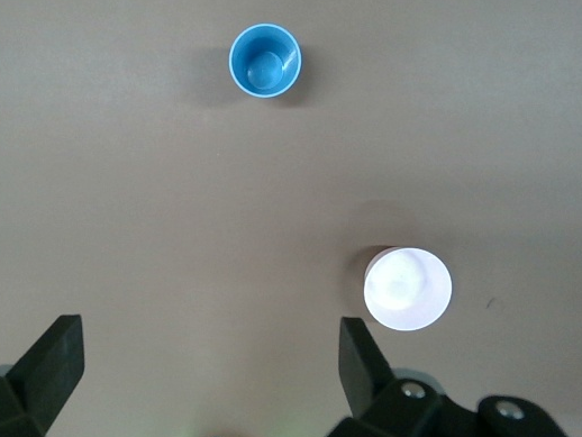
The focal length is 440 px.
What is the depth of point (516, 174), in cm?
61.0
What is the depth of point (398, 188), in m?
0.62
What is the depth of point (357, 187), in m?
0.62
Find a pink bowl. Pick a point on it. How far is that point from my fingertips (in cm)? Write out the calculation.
Where the fingertips would meet: at (211, 343), depth: about 16.4 cm
Pink bowl: at (409, 290), depth: about 63.3 cm
Ahead = object depth - fingertip depth = 63.3 - 16.4 = 46.9 cm
Right of the fingertips: about 26.0 cm
Down from the fingertips: about 10.0 cm
Total distance = sqrt(ahead^2 + right^2 + down^2) = sqrt(46.9^2 + 26.0^2 + 10.0^2) = 54.5 cm
